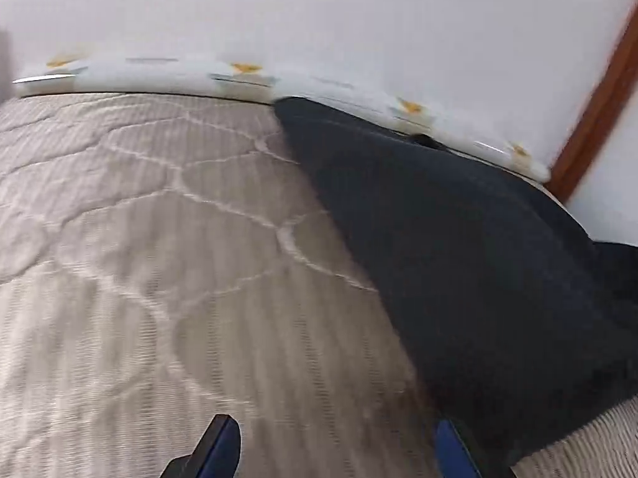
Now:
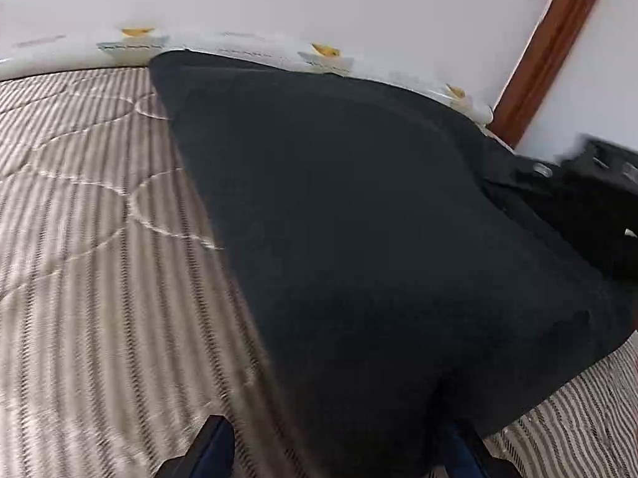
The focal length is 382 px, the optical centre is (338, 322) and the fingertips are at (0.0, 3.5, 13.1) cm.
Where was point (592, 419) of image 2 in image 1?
[623, 444]
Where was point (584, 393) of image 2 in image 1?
[615, 424]
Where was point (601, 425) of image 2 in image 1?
[630, 449]
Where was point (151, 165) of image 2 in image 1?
[293, 206]
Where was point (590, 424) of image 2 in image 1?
[620, 448]
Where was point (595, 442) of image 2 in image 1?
[621, 463]
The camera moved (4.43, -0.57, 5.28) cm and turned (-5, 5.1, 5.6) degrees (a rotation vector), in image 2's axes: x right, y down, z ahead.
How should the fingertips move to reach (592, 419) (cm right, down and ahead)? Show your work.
Match in image 1: (623, 444)
Lens distortion: too large to triangulate
Depth by eye ≈ 17.1 cm
Right of the camera ≈ 14.0 cm
Down from the camera ≈ 5.4 cm
From the fingertips = (right, down, depth) - fingertips = (14.0, 5.4, 17.1) - (0.0, 3.5, 13.1) = (14.0, 1.9, 4.0) cm
Between the fingers? no
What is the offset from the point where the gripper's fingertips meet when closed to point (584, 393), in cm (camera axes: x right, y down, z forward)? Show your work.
Match in image 1: (615, 424)
Lens distortion: too large to triangulate
Depth by eye ≈ 18.3 cm
Right of the camera ≈ 14.1 cm
Down from the camera ≈ 4.1 cm
From the fingertips = (right, down, depth) - fingertips = (14.1, 4.1, 18.3) - (0.0, 3.5, 13.1) = (14.1, 0.6, 5.2) cm
Between the fingers? no
